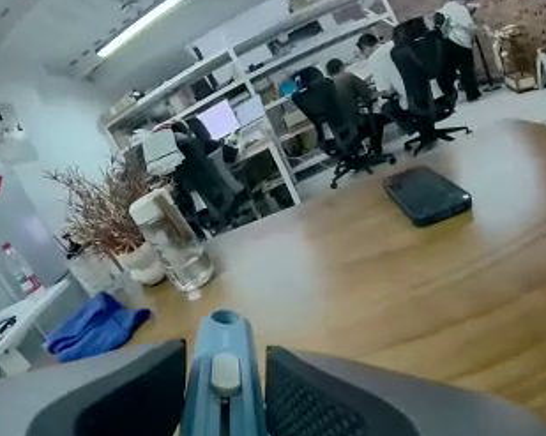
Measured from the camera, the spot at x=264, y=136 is 91.4 inches away.
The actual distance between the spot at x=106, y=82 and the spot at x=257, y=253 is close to 159.7 inches.
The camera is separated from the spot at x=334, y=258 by 12.3 inches.
